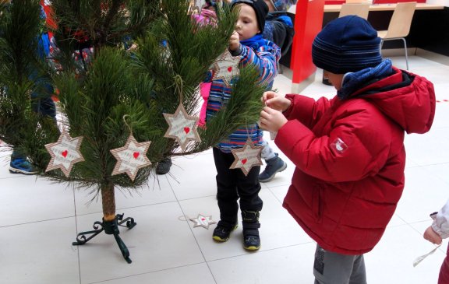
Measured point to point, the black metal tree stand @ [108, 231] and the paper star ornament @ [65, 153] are 1.1 m apart.
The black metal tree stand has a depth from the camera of 3.4 m.
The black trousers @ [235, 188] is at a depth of 3.6 m.
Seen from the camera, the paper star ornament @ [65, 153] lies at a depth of 2.4 m.
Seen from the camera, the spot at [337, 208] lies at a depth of 2.6 m.
